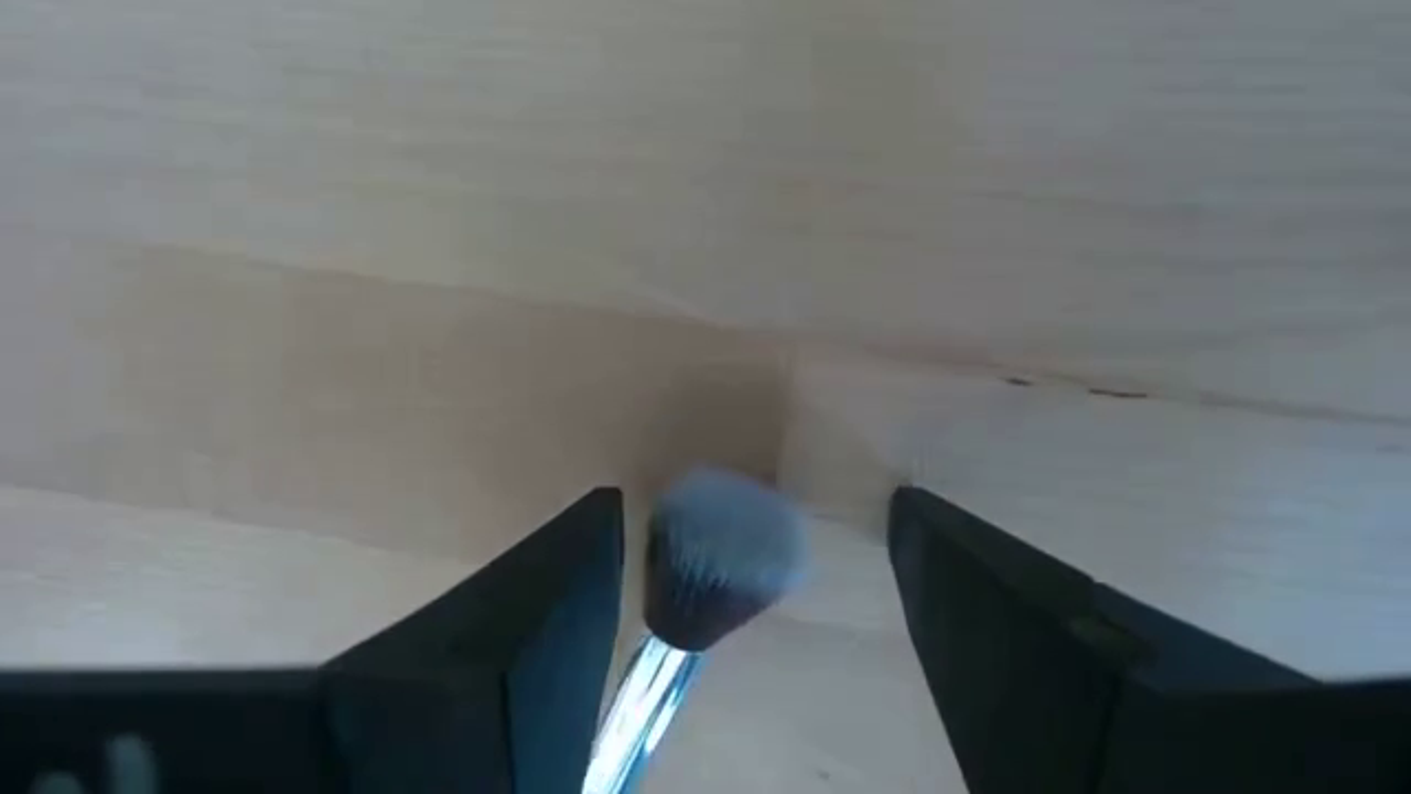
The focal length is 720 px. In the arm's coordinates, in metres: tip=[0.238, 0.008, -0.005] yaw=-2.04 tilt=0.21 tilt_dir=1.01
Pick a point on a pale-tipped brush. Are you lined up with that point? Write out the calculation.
Pale-tipped brush: at (702, 578)
Where the gripper would land: (776, 522)
Error right in the picture ≈ -0.010 m
Error up in the picture ≈ -0.007 m
Picture right, in the arm's axes = (cos(yaw), sin(yaw)) = (cos(-2.04), sin(-2.04)) = (-0.452, -0.892)
Picture up, in the arm's axes = (-sin(yaw), cos(yaw)) = (0.892, -0.452)
Move = error right × picture right + error up × picture up = -0.010 × (-0.452, -0.892) + (-0.007) × (0.892, -0.452) = (-0.002, 0.012) m
Target = tip + move = (0.238, 0.008) + (-0.002, 0.012) = (0.236, 0.020) m
Length of the move = √((-0.002)² + 0.012²) = 0.012 m
Lined up (within 0.02 m)? 0.012 < 0.02, so yes
